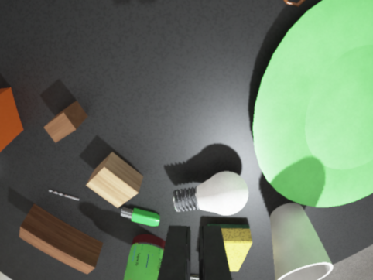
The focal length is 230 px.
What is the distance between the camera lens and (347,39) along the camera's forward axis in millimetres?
150

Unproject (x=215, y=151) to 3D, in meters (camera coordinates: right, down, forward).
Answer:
(0.029, 0.011, 0.231)

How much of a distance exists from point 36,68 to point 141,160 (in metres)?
0.151

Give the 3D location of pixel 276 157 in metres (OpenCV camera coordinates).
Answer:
(0.091, 0.018, 0.216)

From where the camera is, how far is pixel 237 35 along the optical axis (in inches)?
6.64

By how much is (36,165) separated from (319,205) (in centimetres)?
37.8

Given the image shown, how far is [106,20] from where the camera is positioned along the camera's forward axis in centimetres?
16.7

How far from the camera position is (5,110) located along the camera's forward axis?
19.6cm

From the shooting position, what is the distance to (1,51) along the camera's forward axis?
7.06 inches

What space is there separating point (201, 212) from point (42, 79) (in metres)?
0.244

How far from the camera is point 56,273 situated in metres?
0.488

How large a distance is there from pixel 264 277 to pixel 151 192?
33.1 centimetres

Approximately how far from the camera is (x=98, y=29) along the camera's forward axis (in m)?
0.171

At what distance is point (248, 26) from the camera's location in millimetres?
164

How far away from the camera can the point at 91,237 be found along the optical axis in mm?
341

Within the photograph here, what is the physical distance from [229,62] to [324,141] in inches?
5.25

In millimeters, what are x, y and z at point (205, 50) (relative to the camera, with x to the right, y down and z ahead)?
(15, -74, 178)
